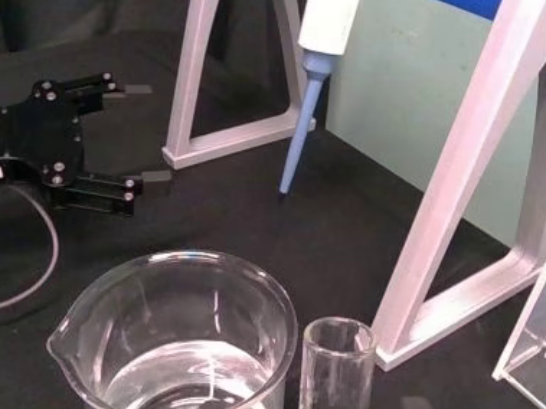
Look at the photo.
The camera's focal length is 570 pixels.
- Ranking point (277, 275) and point (224, 49) by distance from the camera, which comes out farther?
a. point (224, 49)
b. point (277, 275)
- a
- How distant is point (133, 321) from point (277, 275)?
a. 108 mm
b. 194 mm
- b
- I wonder if point (497, 337) is further away from the camera than point (415, 82).
a. Yes
b. No
- b
- depth check: point (133, 321) vs point (100, 126), which is farther
a. point (100, 126)
b. point (133, 321)
- a
- Distance of point (224, 49) relative to point (108, 110)?
a. 234 mm
b. 785 mm
c. 350 mm
d. 525 mm
- c
- What's the depth of point (108, 110) in this frame?
a. 629 mm
b. 336 mm
- a
